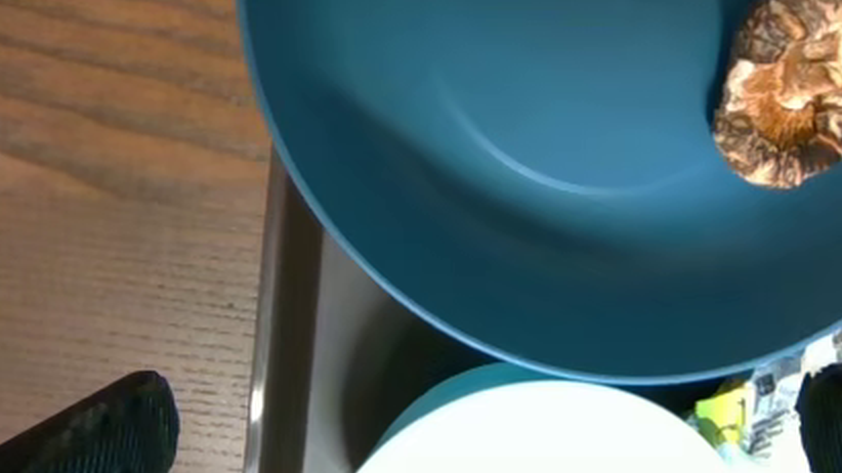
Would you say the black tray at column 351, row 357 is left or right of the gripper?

Left!

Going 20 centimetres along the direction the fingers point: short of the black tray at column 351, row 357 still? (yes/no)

no

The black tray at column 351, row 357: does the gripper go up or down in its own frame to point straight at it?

Down

